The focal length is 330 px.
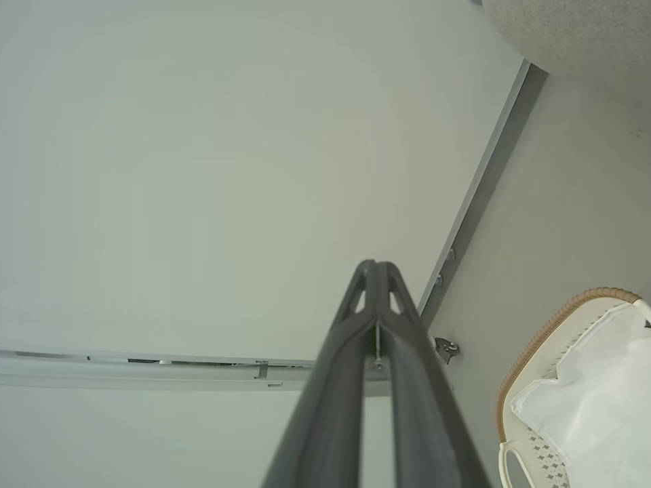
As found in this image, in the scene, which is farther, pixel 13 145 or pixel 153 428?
pixel 153 428

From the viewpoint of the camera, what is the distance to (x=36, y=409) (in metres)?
0.73

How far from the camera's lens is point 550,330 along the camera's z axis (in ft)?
1.28

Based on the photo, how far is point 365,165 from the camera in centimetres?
69.7

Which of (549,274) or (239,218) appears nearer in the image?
(549,274)

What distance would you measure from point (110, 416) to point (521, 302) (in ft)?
2.91

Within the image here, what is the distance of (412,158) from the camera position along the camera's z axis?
69.1 centimetres

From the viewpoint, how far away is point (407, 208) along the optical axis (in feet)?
2.47

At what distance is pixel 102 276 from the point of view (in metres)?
0.80

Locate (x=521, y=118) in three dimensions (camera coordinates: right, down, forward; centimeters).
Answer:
(42.2, -27.2, 67.2)

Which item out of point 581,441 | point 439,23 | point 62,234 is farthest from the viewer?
point 62,234

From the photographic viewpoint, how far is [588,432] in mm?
396

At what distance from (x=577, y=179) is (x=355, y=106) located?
1.380 feet

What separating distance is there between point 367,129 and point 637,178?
1.488 ft

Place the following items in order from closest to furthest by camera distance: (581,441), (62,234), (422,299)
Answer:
1. (581,441)
2. (62,234)
3. (422,299)

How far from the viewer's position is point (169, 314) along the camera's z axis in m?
0.88

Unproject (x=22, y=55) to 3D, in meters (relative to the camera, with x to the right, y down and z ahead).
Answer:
(-0.488, -0.305, 0.563)

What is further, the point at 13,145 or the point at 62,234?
the point at 62,234

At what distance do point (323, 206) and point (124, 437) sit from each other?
2.064 feet

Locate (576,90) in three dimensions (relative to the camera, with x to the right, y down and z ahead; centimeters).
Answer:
(45.2, -27.9, 54.2)

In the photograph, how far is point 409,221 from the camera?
77.1 cm

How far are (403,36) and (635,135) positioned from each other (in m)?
0.41

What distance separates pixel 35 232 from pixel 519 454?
3.163 feet
